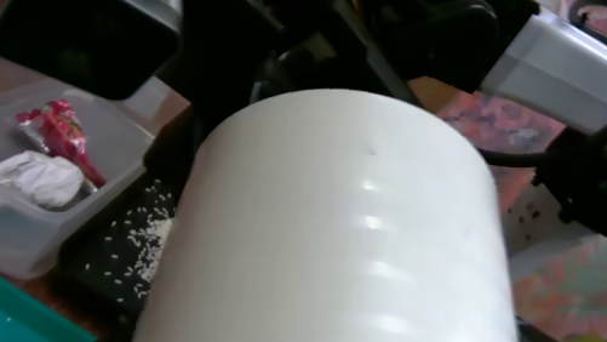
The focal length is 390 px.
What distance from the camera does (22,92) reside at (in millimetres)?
509

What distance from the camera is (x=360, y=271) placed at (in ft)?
0.197

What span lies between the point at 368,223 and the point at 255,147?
0.093ft

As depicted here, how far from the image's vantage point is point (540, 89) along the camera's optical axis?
233 millimetres

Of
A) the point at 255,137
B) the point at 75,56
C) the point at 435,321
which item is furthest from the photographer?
the point at 75,56

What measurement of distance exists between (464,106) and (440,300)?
3.120 ft

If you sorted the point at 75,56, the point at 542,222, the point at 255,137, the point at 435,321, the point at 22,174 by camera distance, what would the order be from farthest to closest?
1. the point at 22,174
2. the point at 542,222
3. the point at 75,56
4. the point at 255,137
5. the point at 435,321

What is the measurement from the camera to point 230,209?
72mm

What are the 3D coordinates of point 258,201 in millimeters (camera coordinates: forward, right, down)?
(70, -8, 5)

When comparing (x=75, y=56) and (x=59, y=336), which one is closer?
(x=75, y=56)

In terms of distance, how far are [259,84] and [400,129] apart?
67 millimetres

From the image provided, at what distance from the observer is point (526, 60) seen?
21.7 centimetres

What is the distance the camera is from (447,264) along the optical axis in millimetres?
66

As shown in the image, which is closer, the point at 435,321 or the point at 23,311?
the point at 435,321

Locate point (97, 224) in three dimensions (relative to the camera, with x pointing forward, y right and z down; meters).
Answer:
(0.435, -0.220, 0.058)

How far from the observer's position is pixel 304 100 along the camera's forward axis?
0.271ft

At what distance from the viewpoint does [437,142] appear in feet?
0.270

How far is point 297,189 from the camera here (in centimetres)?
6.9

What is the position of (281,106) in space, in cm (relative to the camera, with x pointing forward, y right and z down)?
(8.4, -0.4, -1.4)

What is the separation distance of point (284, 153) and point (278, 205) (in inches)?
0.46

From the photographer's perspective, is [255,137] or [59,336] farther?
[59,336]

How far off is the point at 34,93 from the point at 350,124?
1.900ft
